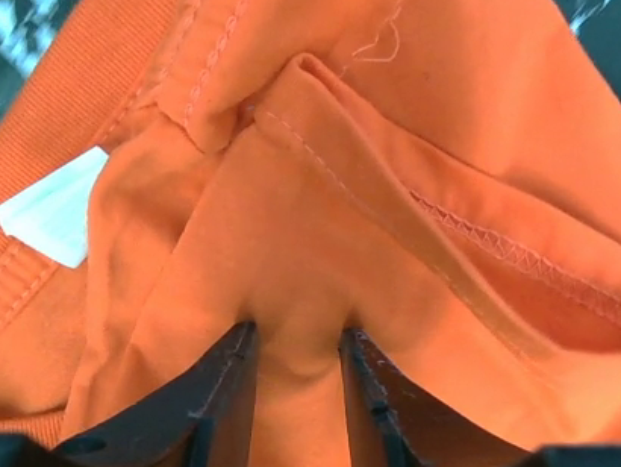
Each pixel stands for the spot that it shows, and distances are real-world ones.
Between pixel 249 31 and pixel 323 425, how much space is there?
96mm

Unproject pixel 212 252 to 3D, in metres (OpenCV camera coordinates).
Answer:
(-0.023, 0.005, 0.137)

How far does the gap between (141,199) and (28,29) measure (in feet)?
0.14

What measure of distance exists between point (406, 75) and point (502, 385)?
3.21 inches

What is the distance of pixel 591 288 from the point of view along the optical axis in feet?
0.49

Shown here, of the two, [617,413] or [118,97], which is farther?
[617,413]

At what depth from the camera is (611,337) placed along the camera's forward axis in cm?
15.1

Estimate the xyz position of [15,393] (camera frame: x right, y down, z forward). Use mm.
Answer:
(-74, 40, 144)

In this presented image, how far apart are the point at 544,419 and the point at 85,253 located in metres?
0.12

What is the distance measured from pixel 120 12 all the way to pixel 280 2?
3.5 centimetres

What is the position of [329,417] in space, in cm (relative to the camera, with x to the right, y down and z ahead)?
(0.5, 4.7, 14.9)

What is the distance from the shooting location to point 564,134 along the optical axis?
14.4 cm

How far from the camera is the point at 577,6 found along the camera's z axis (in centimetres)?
14.0

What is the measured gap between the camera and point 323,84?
0.13m

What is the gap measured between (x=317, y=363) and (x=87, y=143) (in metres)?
0.07

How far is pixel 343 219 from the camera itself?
0.455ft

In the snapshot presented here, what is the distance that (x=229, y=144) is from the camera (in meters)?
0.14

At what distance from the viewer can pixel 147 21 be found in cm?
12.9

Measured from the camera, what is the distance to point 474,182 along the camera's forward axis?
0.14 meters
